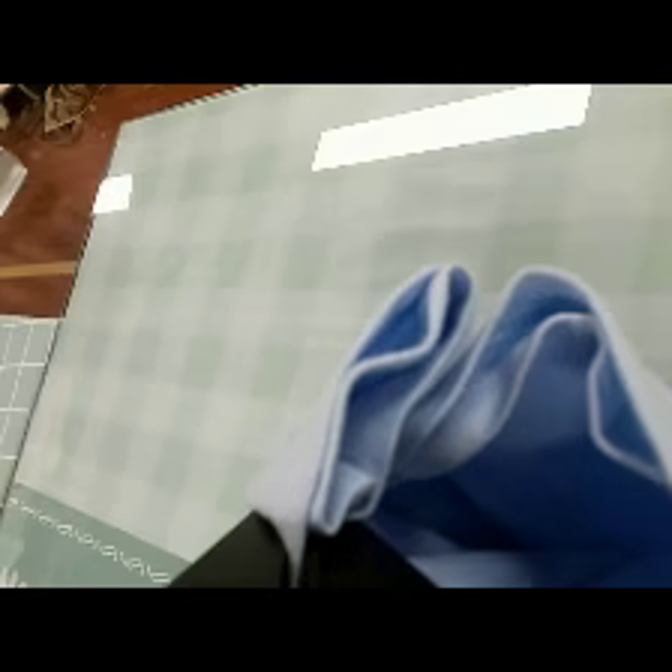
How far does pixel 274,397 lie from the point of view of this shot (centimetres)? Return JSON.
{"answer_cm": 44.3}
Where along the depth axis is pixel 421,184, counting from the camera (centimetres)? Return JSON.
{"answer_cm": 40.5}
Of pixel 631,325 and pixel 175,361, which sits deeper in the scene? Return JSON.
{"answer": "pixel 175,361"}
